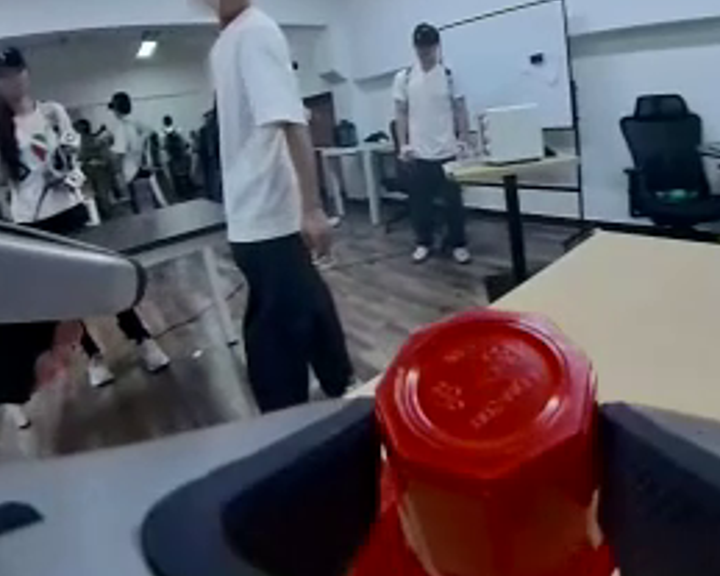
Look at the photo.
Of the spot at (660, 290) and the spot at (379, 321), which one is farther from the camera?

The spot at (379, 321).

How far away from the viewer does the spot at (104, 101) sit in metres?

4.09 metres.

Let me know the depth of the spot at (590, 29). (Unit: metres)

2.11 metres.

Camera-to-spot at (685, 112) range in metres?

1.82 metres.

